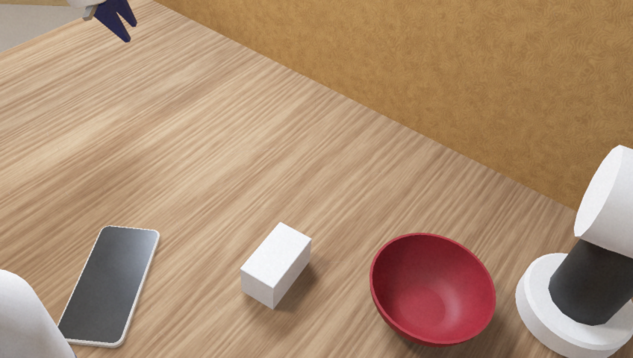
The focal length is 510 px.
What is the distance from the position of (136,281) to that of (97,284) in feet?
0.133

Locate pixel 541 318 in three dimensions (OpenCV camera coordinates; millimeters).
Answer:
(237, 147, 535)

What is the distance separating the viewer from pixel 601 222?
0.428 meters

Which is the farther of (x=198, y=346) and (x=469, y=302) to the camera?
(x=469, y=302)

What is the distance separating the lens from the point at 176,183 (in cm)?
67.0

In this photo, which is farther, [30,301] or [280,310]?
[280,310]

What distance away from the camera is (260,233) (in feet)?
2.046

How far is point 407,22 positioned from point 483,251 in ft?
1.032

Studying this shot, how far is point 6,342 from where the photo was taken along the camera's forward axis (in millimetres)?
263

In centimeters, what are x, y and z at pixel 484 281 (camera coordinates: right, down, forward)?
(18.2, 11.1, 54.6)

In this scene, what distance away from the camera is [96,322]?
1.714ft

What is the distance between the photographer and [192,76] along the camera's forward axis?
2.723ft

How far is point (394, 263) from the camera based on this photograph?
580 millimetres

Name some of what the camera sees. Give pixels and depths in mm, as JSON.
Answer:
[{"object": "box", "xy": [275, 265], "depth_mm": 540}, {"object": "phone", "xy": [109, 287], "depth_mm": 551}, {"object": "bowl", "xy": [431, 289], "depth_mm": 582}]

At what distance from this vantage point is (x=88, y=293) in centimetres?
54.4

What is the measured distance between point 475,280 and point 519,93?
24.6 cm

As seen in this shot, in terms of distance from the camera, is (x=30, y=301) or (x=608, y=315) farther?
(x=608, y=315)

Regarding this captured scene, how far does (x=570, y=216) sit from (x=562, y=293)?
0.184 metres
